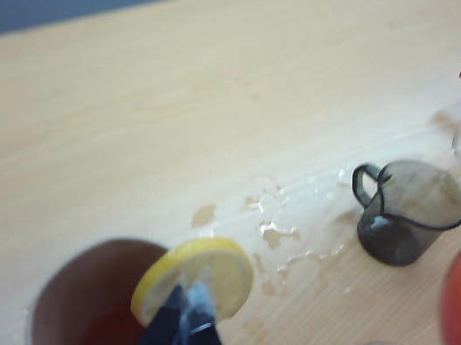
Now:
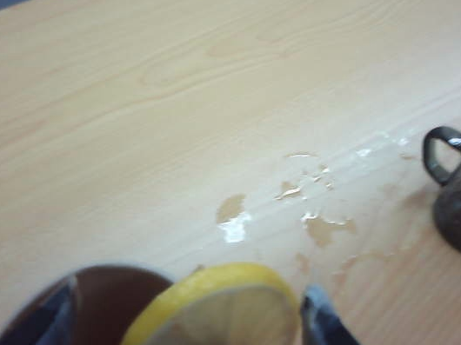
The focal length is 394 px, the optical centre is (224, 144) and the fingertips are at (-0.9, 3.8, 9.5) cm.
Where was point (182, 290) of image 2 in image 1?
[182, 250]
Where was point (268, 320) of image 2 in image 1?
[232, 277]
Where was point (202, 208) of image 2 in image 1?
[181, 213]
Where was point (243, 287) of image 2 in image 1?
[220, 251]
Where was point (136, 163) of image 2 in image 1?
[130, 173]
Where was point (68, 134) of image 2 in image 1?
[72, 145]
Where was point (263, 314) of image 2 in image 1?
[230, 272]
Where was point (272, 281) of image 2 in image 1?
[238, 251]
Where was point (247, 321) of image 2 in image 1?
[220, 276]
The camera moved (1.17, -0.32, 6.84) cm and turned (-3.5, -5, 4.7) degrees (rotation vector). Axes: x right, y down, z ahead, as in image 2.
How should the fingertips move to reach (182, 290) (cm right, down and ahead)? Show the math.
Same point in image 1: (182, 250)
Lens distortion: small
With the camera's turn undone = (182, 250) rotated by (3.5, 5, -4.7) degrees = (225, 226)
Parallax in y = 226 - 290 = -64 px
Pixels from centre = 226 - 144 = 82 px
Depth = (focal length * move down - pixels from centre * move ahead) / parallax = (394 * (-0.32) - 82 * 6.84) / (-64) = (-126.08 - 560.88) / (-64) = -686.96 / (-64) = 10.7 cm
Right of the camera = (x - centre x) * depth / focal length = (182 - 224) * 10.7 / 394 = -1.1 cm
Down from the camera = (y - centre y) * depth / focal length = (290 - 144) * 10.7 / 394 = 4.0 cm
Offset = (right, down, depth) - fingertips = (-1.1, 4.0, 10.7) - (-0.9, 3.8, 9.5) = (-0.2, 0.2, 1.2) cm
Between the fingers? maybe
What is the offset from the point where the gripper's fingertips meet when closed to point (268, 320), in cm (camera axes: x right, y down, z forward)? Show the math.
Same point in image 1: (232, 277)
Lens distortion: small
With the camera's turn undone = (232, 277) rotated by (3.5, 5, -4.7) degrees = (276, 249)
Parallax in y = 249 - 320 = -71 px
Pixels from centre = 249 - 144 = 105 px
Depth = (focal length * move down - pixels from centre * move ahead) / parallax = (394 * (-0.32) - 105 * 6.84) / (-71) = (-126.08 - 718.2) / (-71) = -844.28 / (-71) = 11.9 cm
Right of the camera = (x - centre x) * depth / focal length = (268 - 224) * 11.9 / 394 = 1.3 cm
Down from the camera = (y - centre y) * depth / focal length = (320 - 144) * 11.9 / 394 = 5.3 cm
Offset = (right, down, depth) - fingertips = (1.3, 5.3, 11.9) - (-0.9, 3.8, 9.5) = (2.2, 1.5, 2.4) cm
Between the fingers? no
